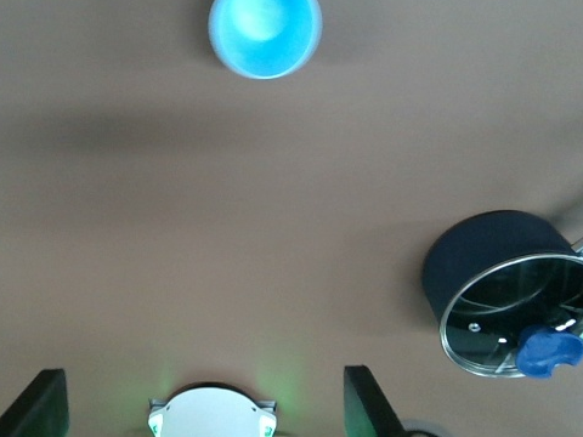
the blue cup horizontal side vs hand: right
fingertips to the blue cup along approach axis: 26 centimeters
